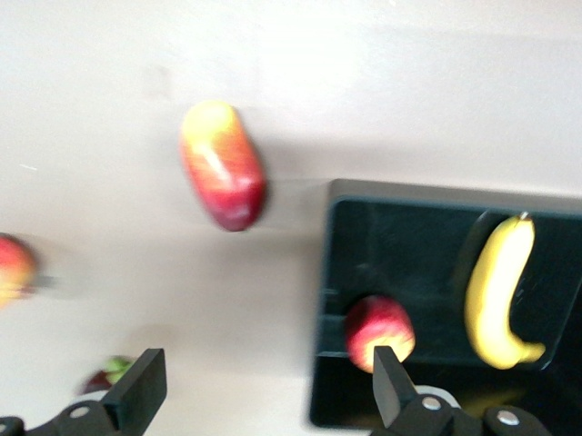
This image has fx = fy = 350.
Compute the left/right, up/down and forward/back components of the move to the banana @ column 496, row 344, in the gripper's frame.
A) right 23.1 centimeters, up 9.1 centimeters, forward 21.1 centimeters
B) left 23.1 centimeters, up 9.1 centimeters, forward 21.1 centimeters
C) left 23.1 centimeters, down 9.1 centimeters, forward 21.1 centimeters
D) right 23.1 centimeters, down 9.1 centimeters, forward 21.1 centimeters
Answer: D) right 23.1 centimeters, down 9.1 centimeters, forward 21.1 centimeters
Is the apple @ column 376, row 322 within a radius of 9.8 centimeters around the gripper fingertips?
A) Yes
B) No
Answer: B) No
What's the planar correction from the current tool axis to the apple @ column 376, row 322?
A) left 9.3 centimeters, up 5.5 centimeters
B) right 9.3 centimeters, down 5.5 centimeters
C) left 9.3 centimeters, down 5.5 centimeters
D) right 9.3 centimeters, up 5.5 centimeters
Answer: B) right 9.3 centimeters, down 5.5 centimeters
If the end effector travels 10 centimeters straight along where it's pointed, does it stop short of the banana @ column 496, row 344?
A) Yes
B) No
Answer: A) Yes
